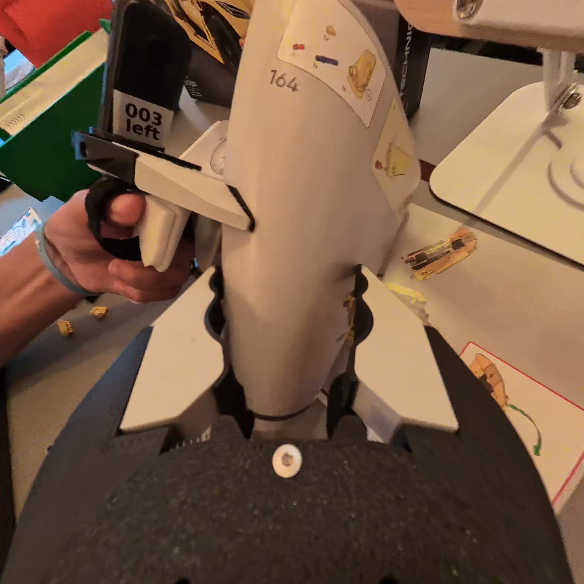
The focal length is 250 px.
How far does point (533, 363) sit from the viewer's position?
161 mm

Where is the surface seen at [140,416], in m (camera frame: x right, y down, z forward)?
(-0.038, 0.031, 0.061)

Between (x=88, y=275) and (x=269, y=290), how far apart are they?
0.596 ft

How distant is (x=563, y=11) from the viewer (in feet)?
0.308

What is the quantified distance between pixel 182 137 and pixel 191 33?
127 millimetres

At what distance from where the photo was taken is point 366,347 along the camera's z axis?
8.0 cm

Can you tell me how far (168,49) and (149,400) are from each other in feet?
0.723

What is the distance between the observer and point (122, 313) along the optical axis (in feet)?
0.946

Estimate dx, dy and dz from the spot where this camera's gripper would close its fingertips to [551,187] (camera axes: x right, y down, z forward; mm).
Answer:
(213, -70, 47)

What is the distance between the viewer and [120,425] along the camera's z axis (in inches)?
2.33

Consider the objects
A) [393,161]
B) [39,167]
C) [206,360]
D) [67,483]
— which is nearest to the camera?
[67,483]

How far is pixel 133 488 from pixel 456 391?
0.078 meters

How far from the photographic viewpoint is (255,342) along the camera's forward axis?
12.6cm

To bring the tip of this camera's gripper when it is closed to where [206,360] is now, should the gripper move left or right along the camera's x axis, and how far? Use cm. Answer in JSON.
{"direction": "left", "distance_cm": 2.6}

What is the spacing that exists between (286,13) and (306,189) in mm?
64

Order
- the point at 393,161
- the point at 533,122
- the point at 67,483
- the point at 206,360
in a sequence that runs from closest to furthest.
the point at 67,483 → the point at 206,360 → the point at 393,161 → the point at 533,122

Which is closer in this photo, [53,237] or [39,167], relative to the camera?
[53,237]

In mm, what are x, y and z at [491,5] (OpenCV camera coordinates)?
(87, -125, 107)

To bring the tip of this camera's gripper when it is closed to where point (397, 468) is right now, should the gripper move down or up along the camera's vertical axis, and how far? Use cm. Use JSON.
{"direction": "down", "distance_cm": 5.0}

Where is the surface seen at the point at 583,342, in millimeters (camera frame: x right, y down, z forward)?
(187, 33, 157)

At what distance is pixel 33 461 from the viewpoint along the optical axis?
0.244 m

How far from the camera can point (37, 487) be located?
1.94 inches

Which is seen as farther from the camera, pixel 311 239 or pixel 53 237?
pixel 53 237

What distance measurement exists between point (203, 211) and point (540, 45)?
0.174 m

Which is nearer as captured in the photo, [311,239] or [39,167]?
[311,239]

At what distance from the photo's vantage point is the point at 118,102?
16.9cm

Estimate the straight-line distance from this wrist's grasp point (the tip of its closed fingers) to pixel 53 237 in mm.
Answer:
186
